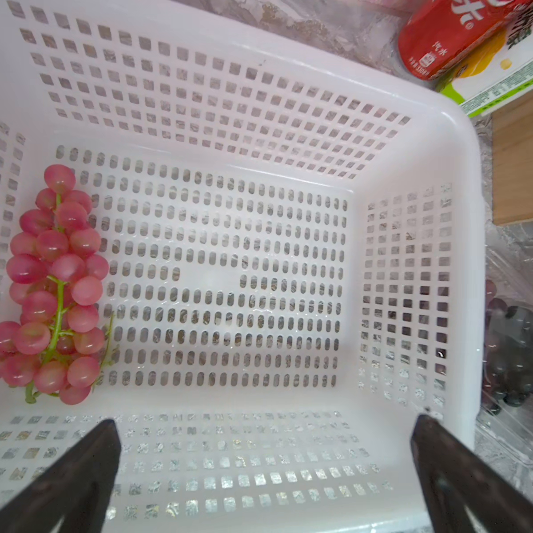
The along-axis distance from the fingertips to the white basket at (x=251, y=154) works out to 20.2 centimetres.
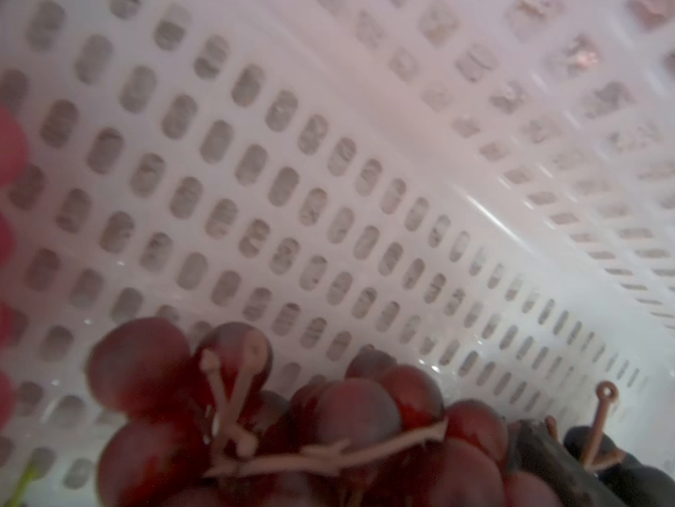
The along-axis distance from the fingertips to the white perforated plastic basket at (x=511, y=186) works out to 3.2 centimetres.
